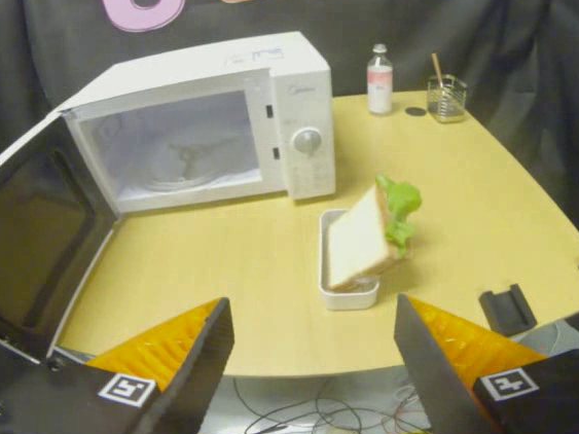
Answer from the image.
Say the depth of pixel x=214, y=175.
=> 57cm.
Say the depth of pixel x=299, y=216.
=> 54cm.
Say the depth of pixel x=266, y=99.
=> 43cm.
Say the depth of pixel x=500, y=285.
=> 37cm.
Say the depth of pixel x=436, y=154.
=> 60cm.
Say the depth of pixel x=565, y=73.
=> 59cm.
